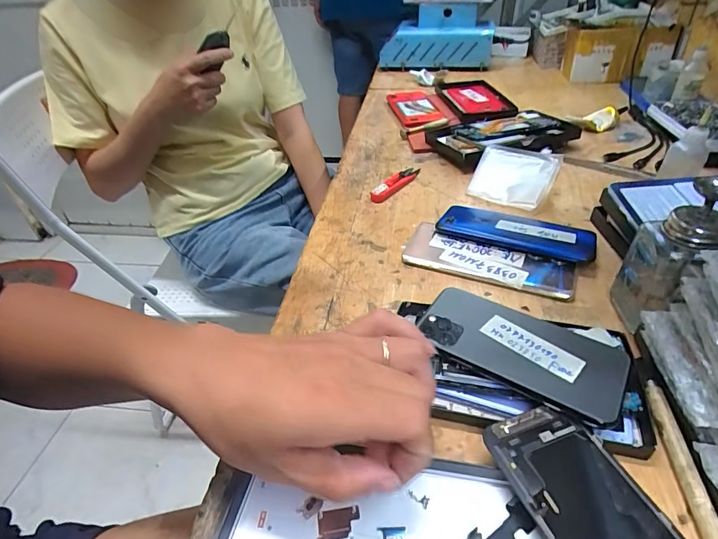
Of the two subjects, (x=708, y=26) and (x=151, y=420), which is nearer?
(x=708, y=26)

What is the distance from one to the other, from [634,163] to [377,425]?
0.540 m

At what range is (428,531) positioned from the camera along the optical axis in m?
0.240

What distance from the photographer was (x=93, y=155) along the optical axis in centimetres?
70.0

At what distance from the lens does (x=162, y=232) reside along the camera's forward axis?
77.0cm

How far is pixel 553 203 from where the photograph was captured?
1.643 ft

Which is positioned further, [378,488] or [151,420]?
[151,420]

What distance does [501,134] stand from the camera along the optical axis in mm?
585

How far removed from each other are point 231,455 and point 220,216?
60.1 cm

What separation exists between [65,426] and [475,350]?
3.723 feet

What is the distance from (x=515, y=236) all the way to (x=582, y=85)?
529 mm

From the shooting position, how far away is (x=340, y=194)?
21.28 inches

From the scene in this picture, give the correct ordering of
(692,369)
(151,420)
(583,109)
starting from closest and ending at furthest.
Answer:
(692,369) < (583,109) < (151,420)

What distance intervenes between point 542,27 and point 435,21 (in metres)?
0.212

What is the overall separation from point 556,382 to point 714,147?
0.452 meters

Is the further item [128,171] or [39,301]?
[128,171]

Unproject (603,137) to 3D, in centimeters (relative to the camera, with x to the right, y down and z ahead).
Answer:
(35.8, -19.3, 62.4)

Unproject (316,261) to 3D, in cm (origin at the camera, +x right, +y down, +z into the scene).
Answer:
(-4.4, -0.8, 43.6)

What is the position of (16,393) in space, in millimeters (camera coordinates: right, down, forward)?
(-259, 94, 322)

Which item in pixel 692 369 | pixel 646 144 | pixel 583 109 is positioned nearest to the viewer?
pixel 692 369

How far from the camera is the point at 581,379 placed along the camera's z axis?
0.283 meters

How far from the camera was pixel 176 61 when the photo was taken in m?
0.605

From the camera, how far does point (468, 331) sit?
32.0cm
